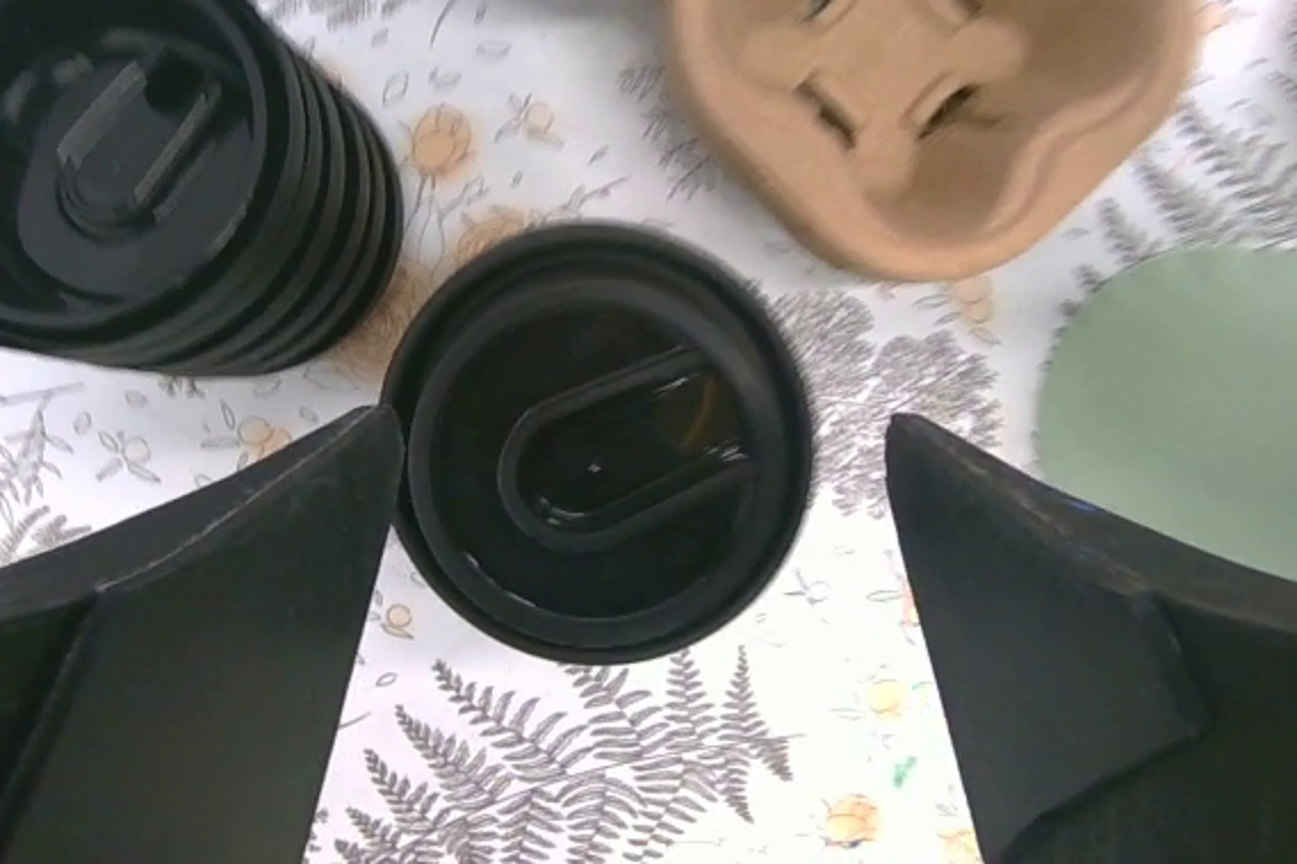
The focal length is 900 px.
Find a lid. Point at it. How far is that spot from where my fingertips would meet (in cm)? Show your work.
Where the fingertips would meet: at (639, 433), depth ≈ 14.9 cm
Lid: at (598, 395), depth ≈ 16.4 cm
Forward = object depth - fingertip depth = 16.4 - 14.9 = 1.5 cm
Right of the fingertips ≈ -0.8 cm
Down from the fingertips ≈ -0.5 cm
Distance = √(forward² + right² + down²) = √(1.5² + (-0.8)² + (-0.5)²) = 1.8 cm
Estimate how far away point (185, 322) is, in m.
0.180
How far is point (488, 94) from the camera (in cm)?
26.2
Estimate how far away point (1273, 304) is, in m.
0.203
